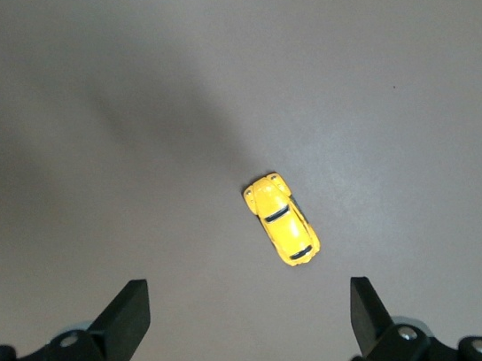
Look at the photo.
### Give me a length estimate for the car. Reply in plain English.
103 mm or so.

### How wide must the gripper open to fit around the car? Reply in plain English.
I'd put it at 42 mm.

